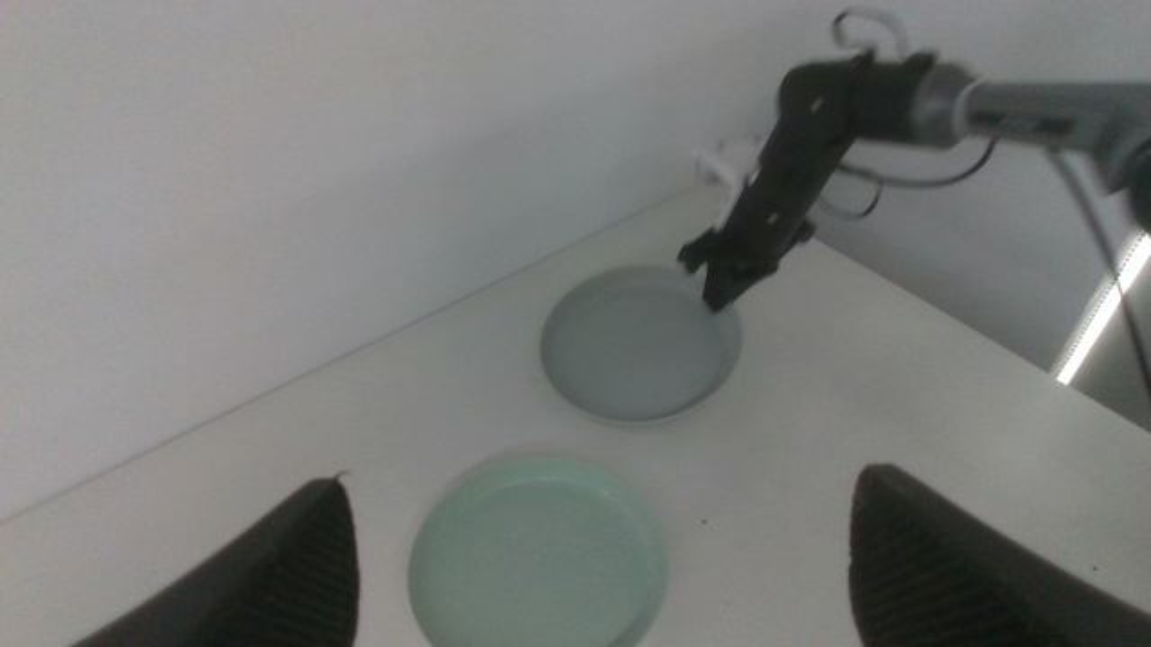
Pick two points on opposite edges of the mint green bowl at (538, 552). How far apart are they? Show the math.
Real span ~ 18.6 cm
Opposite edges: (412, 551), (664, 551)
Span in the image = 664 - 412 = 252 px
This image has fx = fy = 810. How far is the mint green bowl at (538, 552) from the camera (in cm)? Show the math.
Depth = focal length * real span / span in the image = 810 * 18.6 / 252 = 59.8 cm
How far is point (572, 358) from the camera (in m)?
0.757
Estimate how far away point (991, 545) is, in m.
0.091
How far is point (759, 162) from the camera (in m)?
0.618
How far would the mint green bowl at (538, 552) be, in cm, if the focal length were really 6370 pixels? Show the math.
Depth = focal length * real span / span in the image = 6370 * 18.6 / 252 = 470.2 cm
